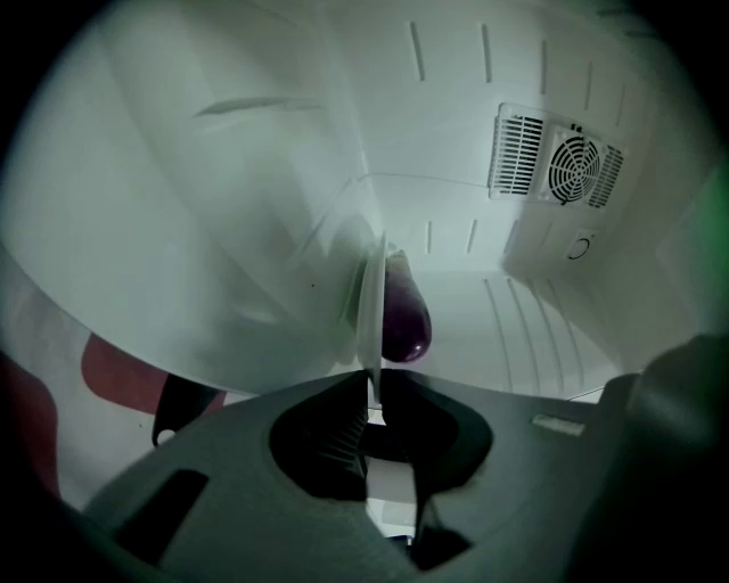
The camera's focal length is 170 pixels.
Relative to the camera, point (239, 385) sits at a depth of 2.1 inches.
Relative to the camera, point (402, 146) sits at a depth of 5.6 inches.
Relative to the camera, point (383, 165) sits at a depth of 6.4 inches.
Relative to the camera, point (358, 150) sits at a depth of 5.8 inches.
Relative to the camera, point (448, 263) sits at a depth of 10.4 inches.
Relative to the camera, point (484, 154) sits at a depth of 5.2 inches.
